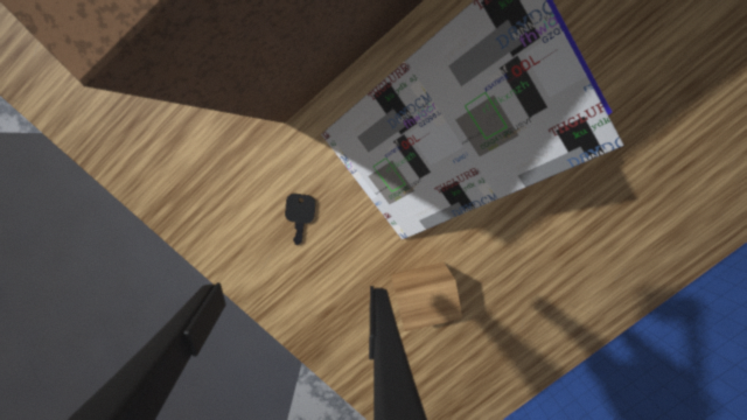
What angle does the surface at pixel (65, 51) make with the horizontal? 0 degrees
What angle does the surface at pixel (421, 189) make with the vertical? 57 degrees
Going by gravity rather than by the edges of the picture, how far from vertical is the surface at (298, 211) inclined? 90 degrees
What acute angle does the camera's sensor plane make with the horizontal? 13 degrees
